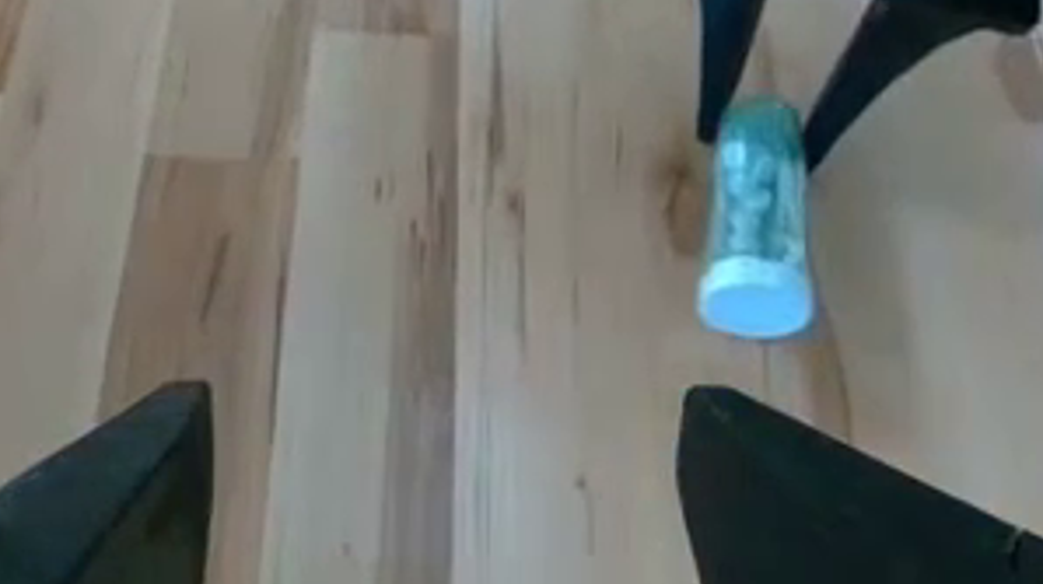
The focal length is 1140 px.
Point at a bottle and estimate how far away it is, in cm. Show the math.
Location: (757, 292)
Edges: (712, 218), (803, 218)
Apparent size = 803 − 712 = 91 px
Actual size ≈ 2.2 cm
Distance = focal length × actual size / apparent size = 1140 × 2.2 / 91 = 27.6 cm
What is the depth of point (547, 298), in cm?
29.6
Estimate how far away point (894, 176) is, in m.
0.318
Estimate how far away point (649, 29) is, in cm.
34.5
